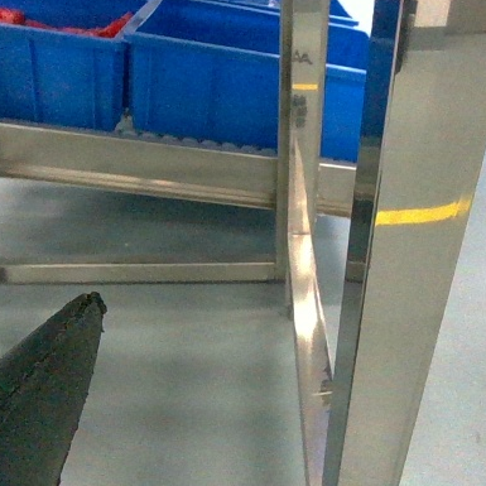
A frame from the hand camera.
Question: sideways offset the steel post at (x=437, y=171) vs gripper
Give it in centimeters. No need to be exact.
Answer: right: 6 cm

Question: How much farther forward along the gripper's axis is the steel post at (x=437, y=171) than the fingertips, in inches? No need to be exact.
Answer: 3 in

